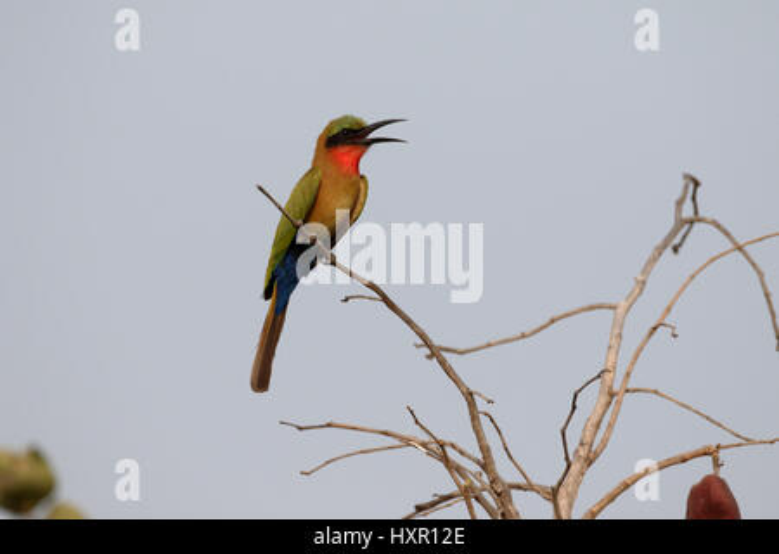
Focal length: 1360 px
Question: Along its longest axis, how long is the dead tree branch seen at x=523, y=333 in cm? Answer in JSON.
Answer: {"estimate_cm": 13.6}

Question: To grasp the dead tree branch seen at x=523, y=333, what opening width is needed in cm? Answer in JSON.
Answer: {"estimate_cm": 0.5}

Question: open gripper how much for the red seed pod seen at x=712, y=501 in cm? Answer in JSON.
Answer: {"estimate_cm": 3.3}

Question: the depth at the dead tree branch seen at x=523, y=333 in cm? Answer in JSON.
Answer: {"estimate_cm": 95.1}

